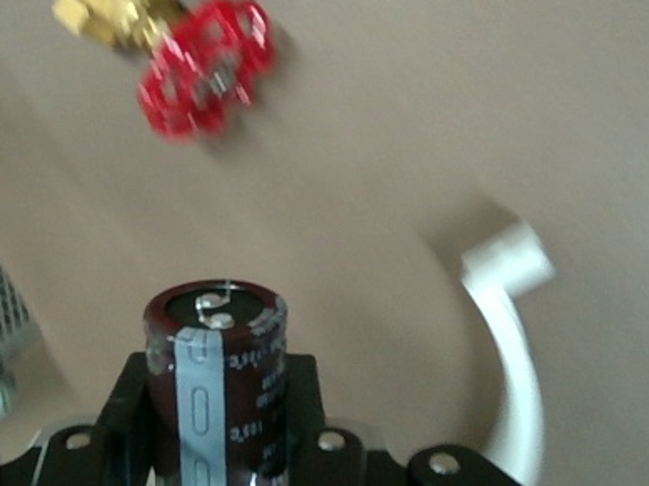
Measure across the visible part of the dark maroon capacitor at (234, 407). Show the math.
Physical size ~ 2.6 cm
Opposite edges: (157, 410), (285, 406)
Size in the image = sqrt((285 - 157)**2 + (410 - 406)**2) = 128 px
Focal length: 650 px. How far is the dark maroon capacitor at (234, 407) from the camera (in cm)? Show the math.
Depth = focal length * physical size / size in the image = 650 * 2.6 / 128 = 13.2 cm
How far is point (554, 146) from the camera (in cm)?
21.0
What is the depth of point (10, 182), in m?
0.261
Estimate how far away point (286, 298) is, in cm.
24.1
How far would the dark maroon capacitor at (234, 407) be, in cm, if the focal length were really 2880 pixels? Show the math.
Depth = focal length * physical size / size in the image = 2880 * 2.6 / 128 = 58.5 cm
